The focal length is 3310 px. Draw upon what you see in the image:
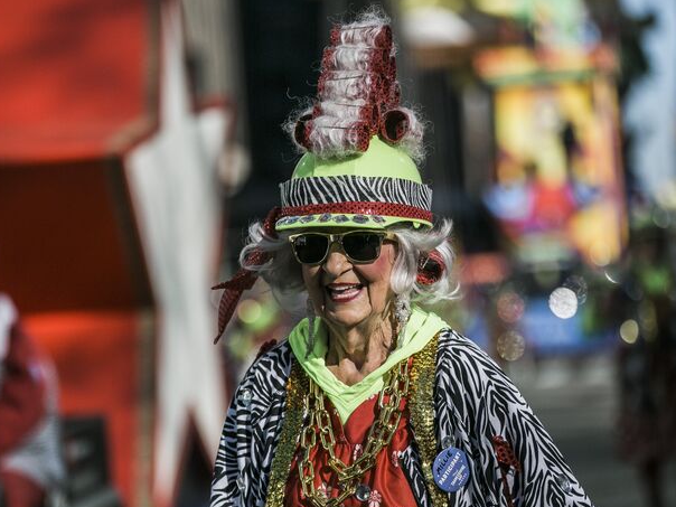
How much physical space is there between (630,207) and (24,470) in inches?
635

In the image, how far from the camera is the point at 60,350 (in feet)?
63.5

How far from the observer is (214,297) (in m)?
37.4

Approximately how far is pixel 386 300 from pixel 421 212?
20 cm

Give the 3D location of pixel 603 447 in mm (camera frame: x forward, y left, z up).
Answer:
(30001, -2410, -1756)

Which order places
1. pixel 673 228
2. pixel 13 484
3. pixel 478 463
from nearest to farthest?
pixel 478 463 < pixel 13 484 < pixel 673 228

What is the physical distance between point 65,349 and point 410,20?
41.9 m

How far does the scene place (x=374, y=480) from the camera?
6.76 meters

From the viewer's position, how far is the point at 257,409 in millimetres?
7213

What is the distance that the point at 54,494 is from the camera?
13.8 m

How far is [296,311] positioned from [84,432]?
929cm

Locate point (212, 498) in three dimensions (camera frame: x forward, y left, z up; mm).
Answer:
(7207, 275, -535)

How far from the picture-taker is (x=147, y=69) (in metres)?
19.8

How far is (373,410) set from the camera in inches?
273

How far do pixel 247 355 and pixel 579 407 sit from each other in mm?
5400

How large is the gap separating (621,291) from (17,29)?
4.08m

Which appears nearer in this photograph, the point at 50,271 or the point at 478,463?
the point at 478,463

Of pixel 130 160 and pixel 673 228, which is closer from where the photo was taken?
pixel 130 160

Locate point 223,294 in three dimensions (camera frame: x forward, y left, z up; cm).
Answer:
(778, 27, -10)

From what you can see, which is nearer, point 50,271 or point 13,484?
point 13,484

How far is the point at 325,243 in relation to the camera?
23.0 feet

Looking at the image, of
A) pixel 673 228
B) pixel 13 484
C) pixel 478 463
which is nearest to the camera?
pixel 478 463

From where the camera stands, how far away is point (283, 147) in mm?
68125
